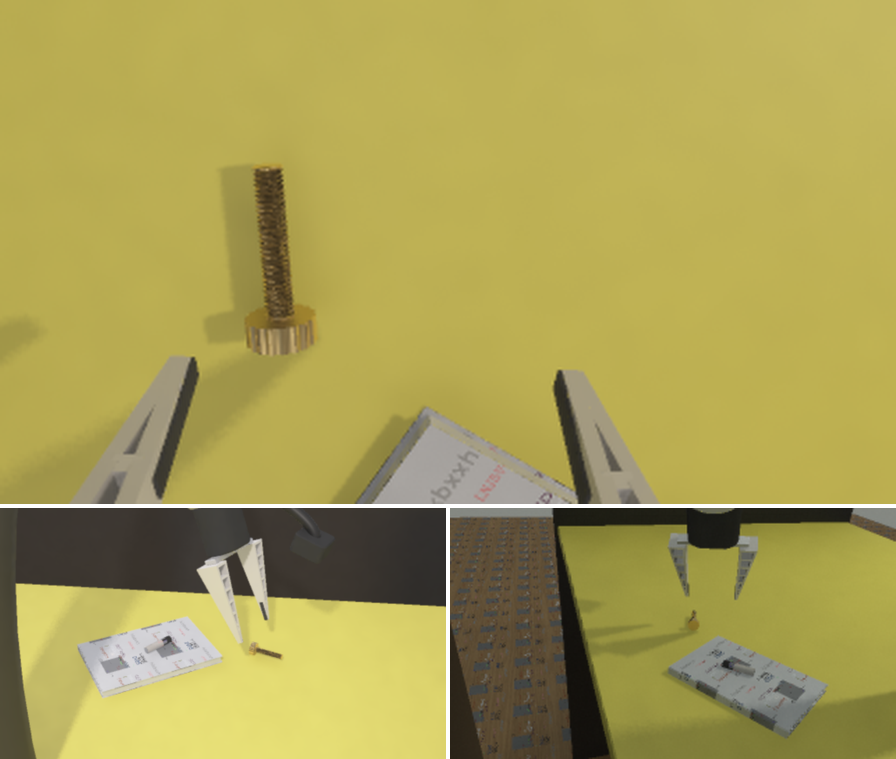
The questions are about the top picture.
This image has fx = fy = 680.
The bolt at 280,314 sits 5.1 centimetres from the gripper's fingertips.
